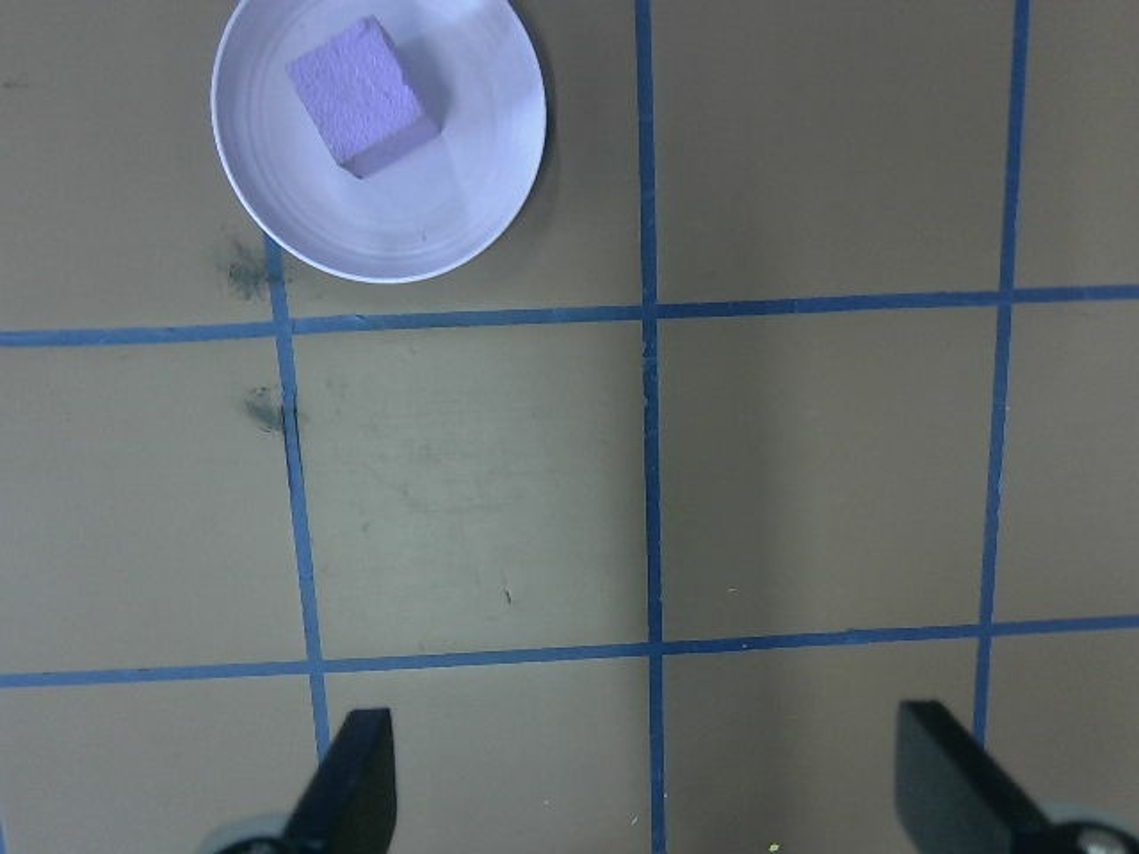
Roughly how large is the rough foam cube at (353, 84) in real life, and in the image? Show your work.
Actual span ≈ 7.3 cm
Opposite edges: (329, 41), (396, 159)
Span in pixels = √((396 - 329)² + (159 - 41)²) = 136 px
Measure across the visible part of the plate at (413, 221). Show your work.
Actual span ≈ 19.6 cm
Opposite edges: (216, 141), (543, 141)
Span in pixels = 543 - 216 = 327 px
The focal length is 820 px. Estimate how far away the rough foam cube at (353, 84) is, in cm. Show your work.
Depth = focal length · actual span / span in pixels = 820 · 7.3 / 136 = 44.0 cm
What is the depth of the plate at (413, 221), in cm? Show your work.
Depth = focal length · actual span / span in pixels = 820 · 19.6 / 327 = 49.1 cm
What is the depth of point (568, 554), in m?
0.57
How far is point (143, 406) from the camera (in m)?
0.54
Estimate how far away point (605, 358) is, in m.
0.55
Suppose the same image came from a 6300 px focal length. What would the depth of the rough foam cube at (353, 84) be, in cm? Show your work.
Depth = focal length · actual span / span in pixels = 6300 · 7.3 / 136 = 338.2 cm
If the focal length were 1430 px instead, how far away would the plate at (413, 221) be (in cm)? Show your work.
Depth = focal length · actual span / span in pixels = 1430 · 19.6 / 327 = 85.7 cm
